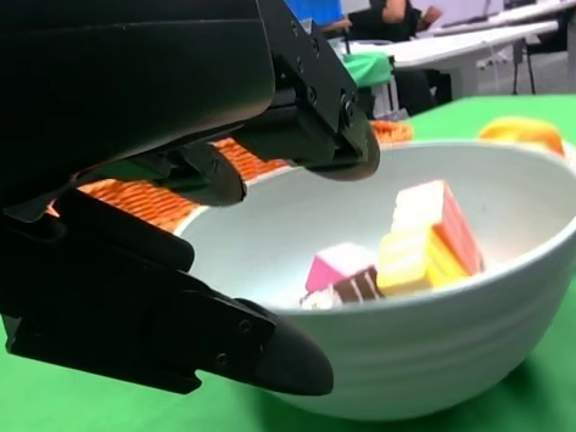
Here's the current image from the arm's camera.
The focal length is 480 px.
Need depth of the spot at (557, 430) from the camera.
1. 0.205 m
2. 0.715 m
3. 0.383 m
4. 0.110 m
1.
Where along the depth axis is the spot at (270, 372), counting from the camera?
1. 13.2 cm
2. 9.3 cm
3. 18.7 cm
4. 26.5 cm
1.
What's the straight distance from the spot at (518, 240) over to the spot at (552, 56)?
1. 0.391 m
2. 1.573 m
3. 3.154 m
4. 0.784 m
3.
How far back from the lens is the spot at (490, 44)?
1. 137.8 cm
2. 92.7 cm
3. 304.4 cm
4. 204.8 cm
1.
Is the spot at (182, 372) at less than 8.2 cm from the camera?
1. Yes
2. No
2.
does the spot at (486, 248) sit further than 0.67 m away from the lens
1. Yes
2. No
2.
